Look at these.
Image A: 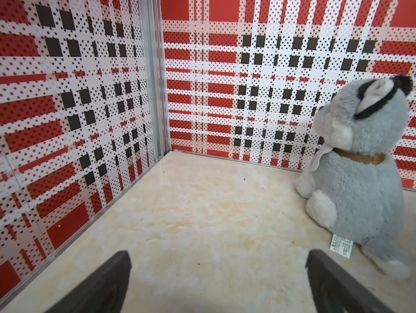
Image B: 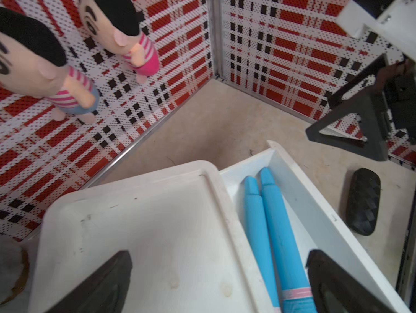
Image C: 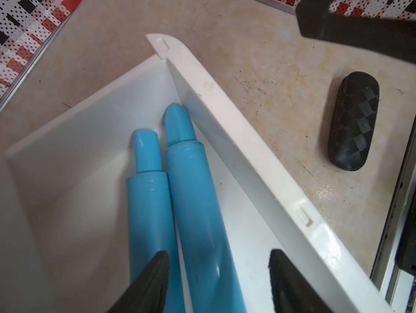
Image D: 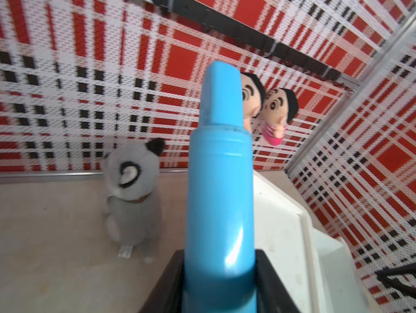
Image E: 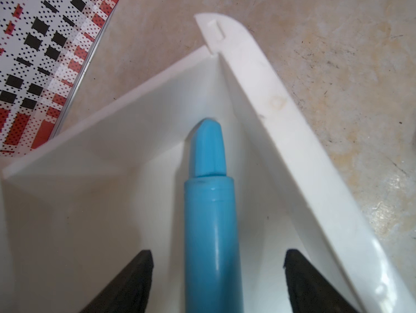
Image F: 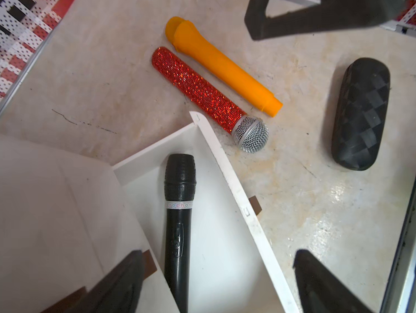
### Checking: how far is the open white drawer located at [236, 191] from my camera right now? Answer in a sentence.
That's 0.212m.

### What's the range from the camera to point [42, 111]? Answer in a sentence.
Point [42, 111] sits about 0.373m away.

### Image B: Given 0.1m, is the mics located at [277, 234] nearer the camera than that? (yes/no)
No.

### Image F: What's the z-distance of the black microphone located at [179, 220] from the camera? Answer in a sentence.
That's 0.246m.

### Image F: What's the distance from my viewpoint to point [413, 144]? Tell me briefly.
Looks like 0.257m.

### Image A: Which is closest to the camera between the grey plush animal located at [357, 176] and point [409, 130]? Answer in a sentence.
The closer one is the grey plush animal located at [357, 176].

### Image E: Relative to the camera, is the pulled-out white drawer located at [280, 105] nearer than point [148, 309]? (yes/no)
Yes.

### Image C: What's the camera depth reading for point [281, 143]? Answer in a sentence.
Point [281, 143] sits about 0.321m away.

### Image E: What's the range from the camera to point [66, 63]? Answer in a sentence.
It's 0.433m away.

